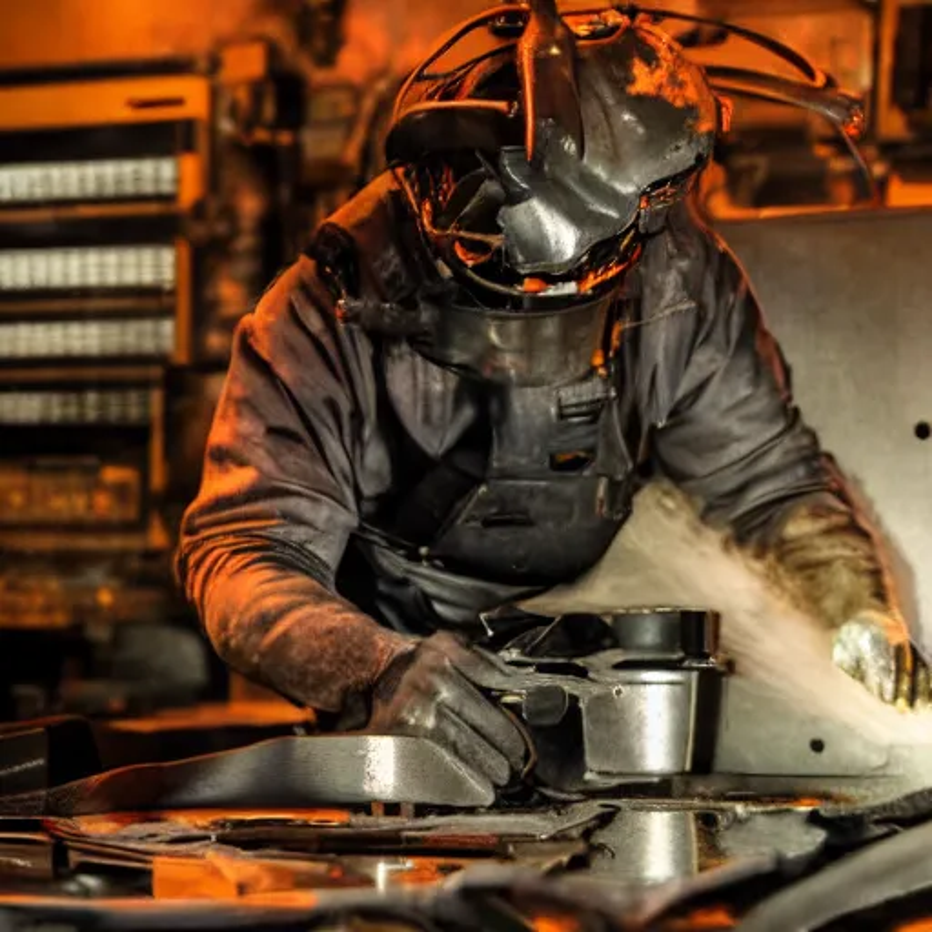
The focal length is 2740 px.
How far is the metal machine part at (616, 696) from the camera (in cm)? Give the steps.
Edge pixels: (500, 654), (716, 654)
Real size ≈ 21.9 cm
Apparent size = 716 - 500 = 216 px
Distance = focal length × real size / apparent size = 2740 × 21.9 / 216 = 277.8 cm
